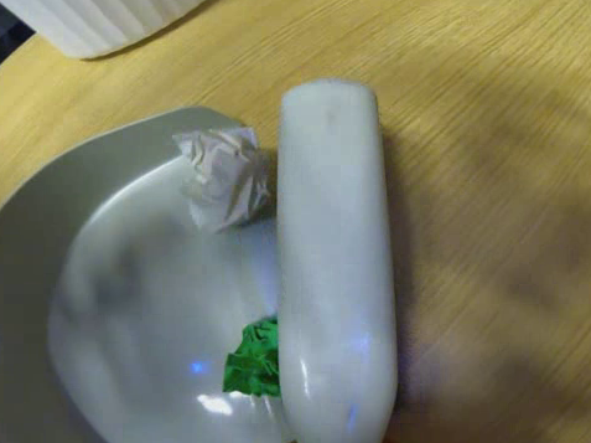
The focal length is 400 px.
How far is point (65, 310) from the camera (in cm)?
18.6
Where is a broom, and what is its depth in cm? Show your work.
Pixel: (333, 279)
Edges: (282, 383), (397, 378)
Span in pixels = √((397 − 282)² + (383 − 378)²) = 115 px
Actual span ≈ 3.4 cm
Depth = focal length × actual span ÷ span in pixels = 400 × 3.4 ÷ 115 = 11.8 cm
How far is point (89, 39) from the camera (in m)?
0.217
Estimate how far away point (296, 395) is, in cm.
10.9
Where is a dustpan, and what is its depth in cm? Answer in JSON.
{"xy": [112, 329], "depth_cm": 17.7}
